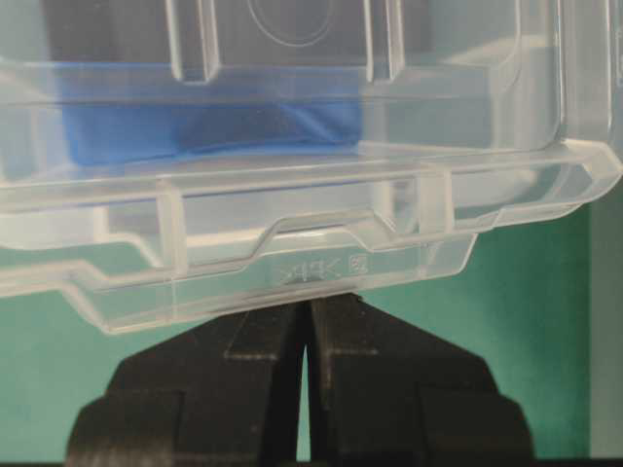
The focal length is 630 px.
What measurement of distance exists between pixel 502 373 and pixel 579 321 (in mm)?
65

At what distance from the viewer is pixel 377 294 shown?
401mm

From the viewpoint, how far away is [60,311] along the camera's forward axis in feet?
1.178

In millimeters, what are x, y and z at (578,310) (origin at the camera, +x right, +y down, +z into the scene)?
(186, 47, 433)

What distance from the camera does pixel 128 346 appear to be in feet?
1.206

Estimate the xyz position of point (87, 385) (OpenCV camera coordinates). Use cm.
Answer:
(-12.8, 8.4, 36.9)

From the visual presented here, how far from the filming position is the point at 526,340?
0.428 metres

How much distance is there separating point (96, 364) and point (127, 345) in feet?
0.067

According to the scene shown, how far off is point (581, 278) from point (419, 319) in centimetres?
11.9

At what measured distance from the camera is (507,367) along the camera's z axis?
1.401ft

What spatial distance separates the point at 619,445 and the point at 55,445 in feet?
1.221

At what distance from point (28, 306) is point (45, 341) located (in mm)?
22

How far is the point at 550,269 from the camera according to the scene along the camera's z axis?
16.76 inches

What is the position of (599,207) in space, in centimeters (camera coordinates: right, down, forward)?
(19.5, -2.3, 42.3)

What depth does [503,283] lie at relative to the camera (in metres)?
0.421

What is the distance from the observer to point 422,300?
40.9 cm

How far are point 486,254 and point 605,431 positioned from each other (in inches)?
6.15

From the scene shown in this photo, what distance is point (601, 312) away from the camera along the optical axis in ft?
1.404
